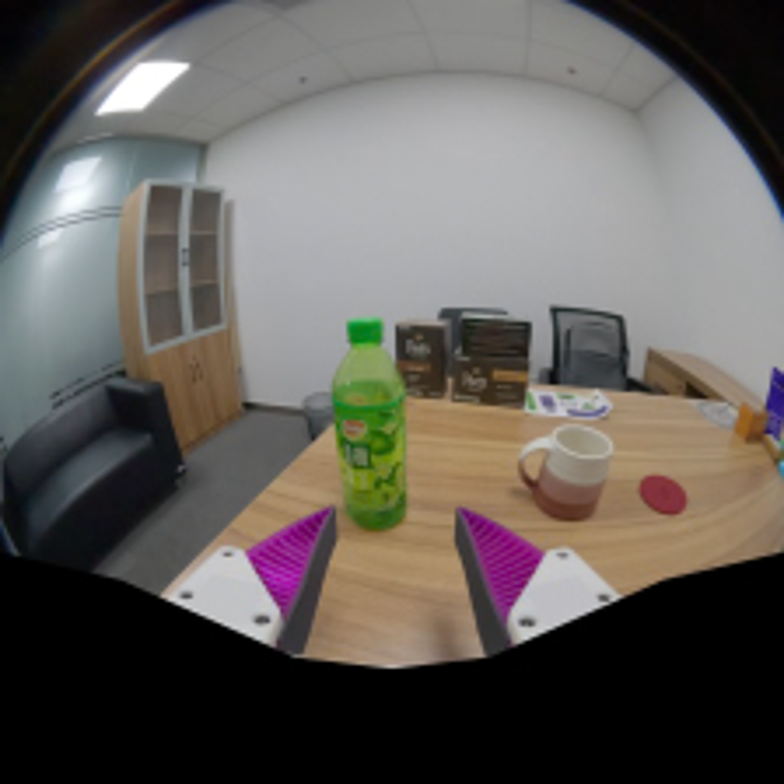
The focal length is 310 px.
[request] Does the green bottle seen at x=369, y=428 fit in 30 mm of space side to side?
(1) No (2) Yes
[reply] 1
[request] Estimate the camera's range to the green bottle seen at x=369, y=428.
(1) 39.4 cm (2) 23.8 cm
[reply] 2
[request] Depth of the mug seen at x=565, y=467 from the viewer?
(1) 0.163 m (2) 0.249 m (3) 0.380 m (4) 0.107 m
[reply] 2
